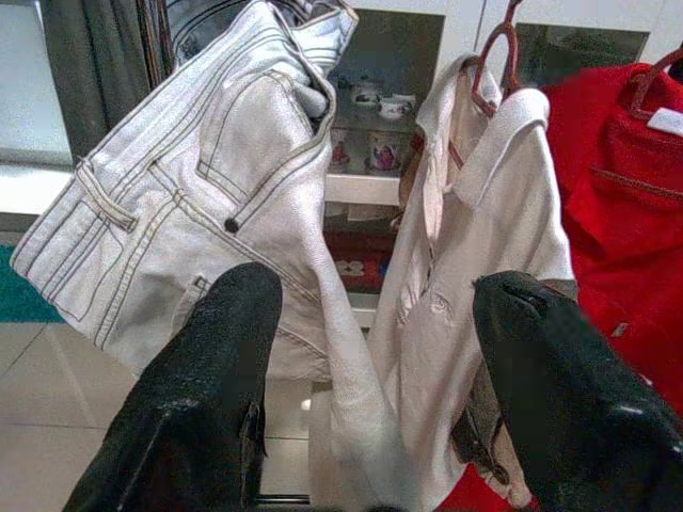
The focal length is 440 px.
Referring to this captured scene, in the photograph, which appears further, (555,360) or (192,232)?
(192,232)

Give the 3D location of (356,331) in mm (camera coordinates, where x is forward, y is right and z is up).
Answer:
(256, 6, -41)

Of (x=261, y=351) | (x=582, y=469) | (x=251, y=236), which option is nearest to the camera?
(x=582, y=469)

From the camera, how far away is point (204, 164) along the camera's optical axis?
25.5 centimetres

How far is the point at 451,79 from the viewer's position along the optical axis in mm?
376

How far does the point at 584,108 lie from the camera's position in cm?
38.7

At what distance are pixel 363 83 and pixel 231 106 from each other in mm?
700

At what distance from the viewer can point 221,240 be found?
0.257 metres

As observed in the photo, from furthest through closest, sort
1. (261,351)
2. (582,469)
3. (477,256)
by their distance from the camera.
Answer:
1. (477,256)
2. (261,351)
3. (582,469)

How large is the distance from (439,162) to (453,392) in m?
0.208

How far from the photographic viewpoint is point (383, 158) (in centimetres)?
96.4

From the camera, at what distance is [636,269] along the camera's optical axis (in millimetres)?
398

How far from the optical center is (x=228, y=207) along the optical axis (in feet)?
0.819

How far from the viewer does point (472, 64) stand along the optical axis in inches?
14.98

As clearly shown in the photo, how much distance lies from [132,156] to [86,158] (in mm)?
30

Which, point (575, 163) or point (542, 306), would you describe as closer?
point (542, 306)

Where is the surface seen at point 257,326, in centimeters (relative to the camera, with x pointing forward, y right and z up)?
(8.3, -1.7, -1.3)

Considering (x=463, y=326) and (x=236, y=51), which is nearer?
(x=236, y=51)

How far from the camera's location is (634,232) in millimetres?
389

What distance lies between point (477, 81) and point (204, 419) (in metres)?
0.376

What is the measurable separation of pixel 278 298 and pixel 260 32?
235 millimetres

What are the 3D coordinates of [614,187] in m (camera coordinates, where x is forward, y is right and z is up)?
(0.388, 0.241, 0.067)

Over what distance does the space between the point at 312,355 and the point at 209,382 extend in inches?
8.81
